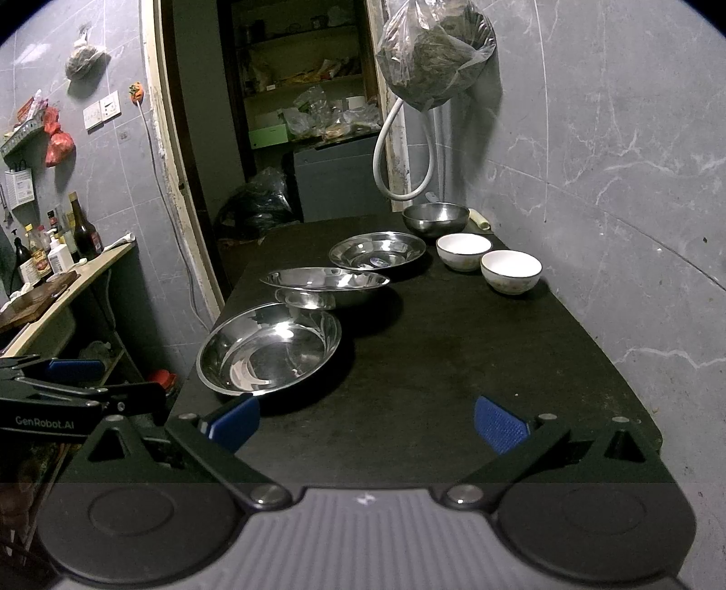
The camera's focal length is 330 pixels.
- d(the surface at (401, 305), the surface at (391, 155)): 704 mm.
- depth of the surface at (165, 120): 793 mm.
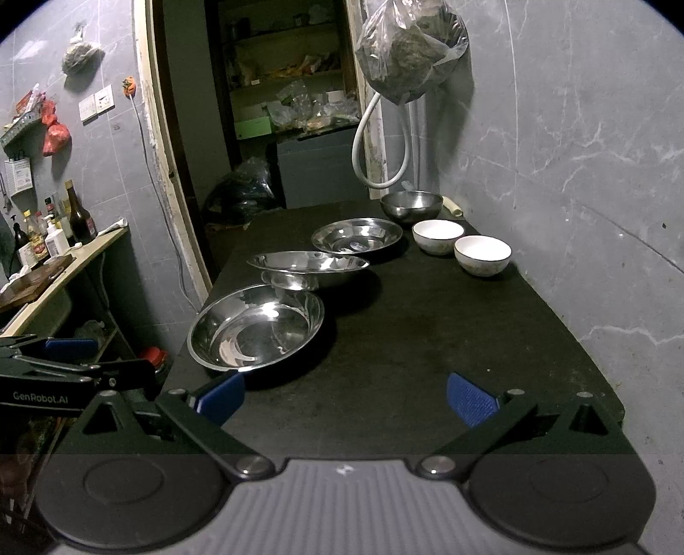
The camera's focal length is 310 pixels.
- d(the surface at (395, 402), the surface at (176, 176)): 1086 mm.
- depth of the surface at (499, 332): 328 mm.
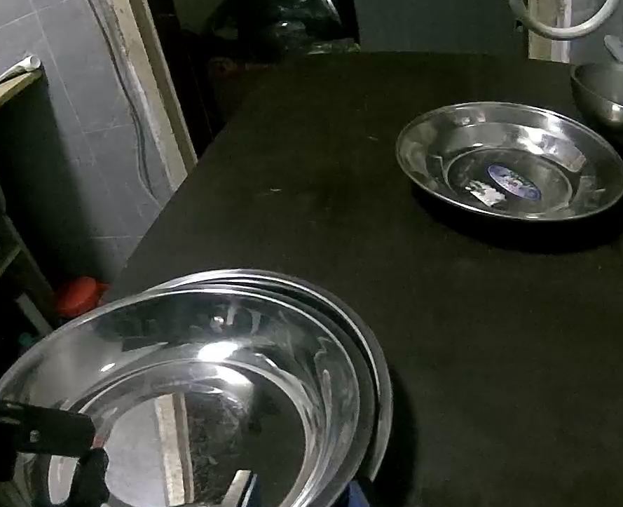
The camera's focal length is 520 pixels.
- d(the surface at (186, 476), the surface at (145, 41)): 913 mm.
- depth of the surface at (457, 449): 198 mm.
